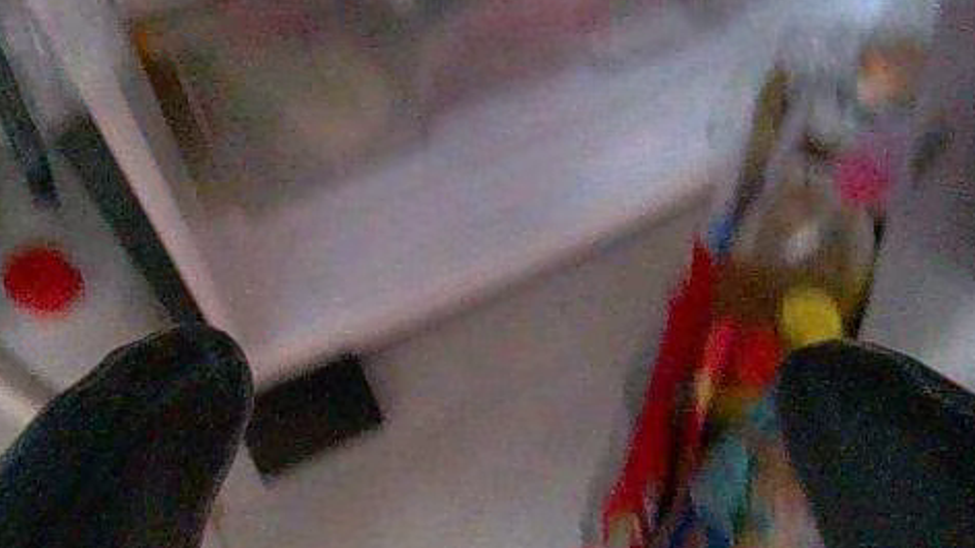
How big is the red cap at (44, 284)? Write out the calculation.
Actual span ≈ 4.6 cm
Endpoints: (12, 252), (67, 307)
Span in pixels = √((67 − 12)² + (307 − 252)²) = 78 px
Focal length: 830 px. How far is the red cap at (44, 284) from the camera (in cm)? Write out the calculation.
Distance = focal length × actual span ÷ span in pixels = 830 × 4.6 ÷ 78 = 48.9 cm
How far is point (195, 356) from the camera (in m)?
0.091
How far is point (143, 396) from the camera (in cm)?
8.0
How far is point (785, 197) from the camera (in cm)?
49.7
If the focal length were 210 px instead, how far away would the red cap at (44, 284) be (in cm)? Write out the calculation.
Distance = focal length × actual span ÷ span in pixels = 210 × 4.6 ÷ 78 = 12.4 cm
